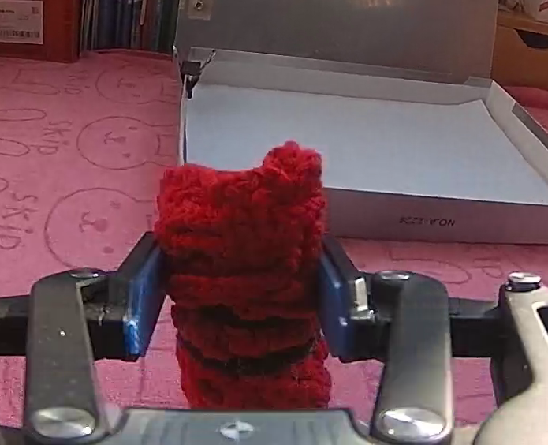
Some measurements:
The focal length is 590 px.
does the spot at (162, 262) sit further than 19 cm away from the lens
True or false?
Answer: false
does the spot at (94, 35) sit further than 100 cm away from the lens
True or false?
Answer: false
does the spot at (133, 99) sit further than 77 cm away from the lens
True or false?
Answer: false
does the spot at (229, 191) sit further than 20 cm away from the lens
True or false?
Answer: false
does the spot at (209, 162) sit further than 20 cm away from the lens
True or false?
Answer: true
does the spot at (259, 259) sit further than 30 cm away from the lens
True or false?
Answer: false
